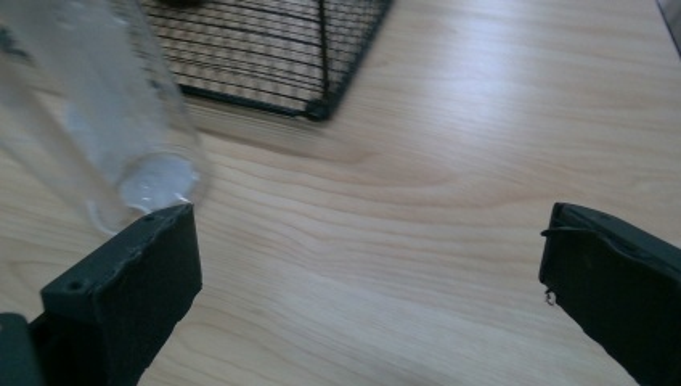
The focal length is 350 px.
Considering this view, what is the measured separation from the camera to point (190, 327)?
15.6 centimetres

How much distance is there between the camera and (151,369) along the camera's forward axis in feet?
0.476

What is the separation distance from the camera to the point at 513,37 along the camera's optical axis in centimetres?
29.4

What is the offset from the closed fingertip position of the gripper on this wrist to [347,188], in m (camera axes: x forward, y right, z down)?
(0.087, -0.004, -0.009)

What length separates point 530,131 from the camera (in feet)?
0.738

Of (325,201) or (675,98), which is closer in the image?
(325,201)

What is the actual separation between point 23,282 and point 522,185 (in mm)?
267

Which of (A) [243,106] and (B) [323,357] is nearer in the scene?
(B) [323,357]

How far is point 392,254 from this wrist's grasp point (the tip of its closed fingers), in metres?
0.069

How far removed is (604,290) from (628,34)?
331mm

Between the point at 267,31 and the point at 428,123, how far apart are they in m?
0.168

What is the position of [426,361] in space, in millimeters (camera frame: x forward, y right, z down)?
(146, 36, 70)

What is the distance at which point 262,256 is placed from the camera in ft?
0.576

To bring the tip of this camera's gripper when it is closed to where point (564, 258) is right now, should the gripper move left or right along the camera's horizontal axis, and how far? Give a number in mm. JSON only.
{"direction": "right", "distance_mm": 41}

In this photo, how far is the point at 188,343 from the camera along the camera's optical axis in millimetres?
151

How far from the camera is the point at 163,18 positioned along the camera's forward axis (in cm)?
32.0

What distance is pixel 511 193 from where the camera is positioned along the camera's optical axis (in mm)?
196

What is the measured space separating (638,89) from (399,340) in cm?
25.3

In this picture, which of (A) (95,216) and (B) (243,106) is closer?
(A) (95,216)

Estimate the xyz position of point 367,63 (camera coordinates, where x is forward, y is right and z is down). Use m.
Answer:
(0.275, 0.021, -0.102)

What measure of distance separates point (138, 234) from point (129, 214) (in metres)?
0.142

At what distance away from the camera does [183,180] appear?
0.651 ft

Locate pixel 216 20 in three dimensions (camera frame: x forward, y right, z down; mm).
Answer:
(315, -112, -157)

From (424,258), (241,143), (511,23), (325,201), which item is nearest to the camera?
(424,258)

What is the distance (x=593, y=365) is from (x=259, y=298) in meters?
0.146

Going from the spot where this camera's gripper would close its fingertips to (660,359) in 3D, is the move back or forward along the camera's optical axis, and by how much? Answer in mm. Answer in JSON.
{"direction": "back", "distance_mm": 53}

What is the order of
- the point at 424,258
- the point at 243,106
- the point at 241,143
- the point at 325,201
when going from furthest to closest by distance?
the point at 243,106 > the point at 241,143 > the point at 325,201 > the point at 424,258
